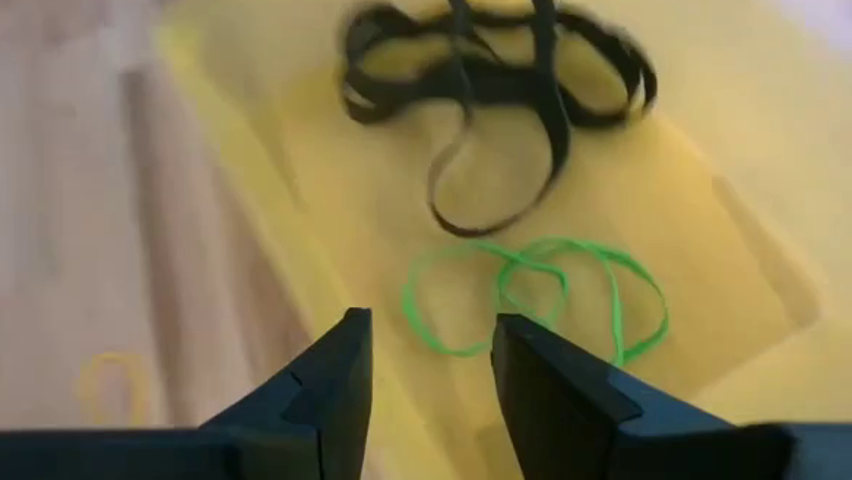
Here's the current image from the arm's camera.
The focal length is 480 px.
**How far forward must the end effector still travel before its fingertips come level with the shallow translucent yellow plastic bin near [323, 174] (cm)? Answer in a sentence.**
Looking down the gripper's axis, the fingertips are behind the shallow translucent yellow plastic bin by 13.8cm.

**What left-right and up-down translation of the end effector aligns it with the shallow translucent yellow plastic bin, leaving depth alone (cm)? Answer in a sentence.**
Lining up the fingers on the shallow translucent yellow plastic bin means moving them 4.6cm left and 0.5cm up.

